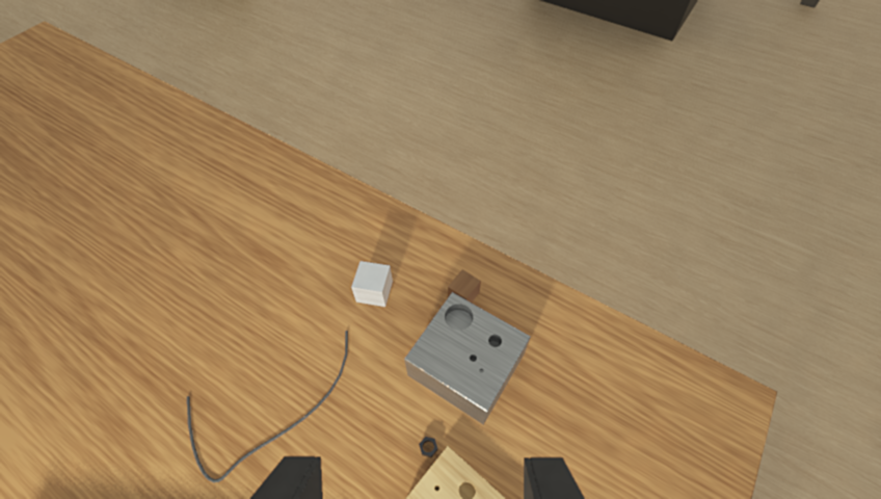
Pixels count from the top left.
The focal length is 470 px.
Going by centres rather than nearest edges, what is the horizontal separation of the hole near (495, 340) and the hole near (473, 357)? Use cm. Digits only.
3
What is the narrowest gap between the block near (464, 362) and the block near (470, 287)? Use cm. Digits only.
1
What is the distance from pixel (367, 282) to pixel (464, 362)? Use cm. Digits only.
14
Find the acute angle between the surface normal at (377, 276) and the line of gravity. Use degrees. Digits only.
0
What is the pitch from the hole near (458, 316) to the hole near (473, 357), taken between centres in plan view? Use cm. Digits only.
4
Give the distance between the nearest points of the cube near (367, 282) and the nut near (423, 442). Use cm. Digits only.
15
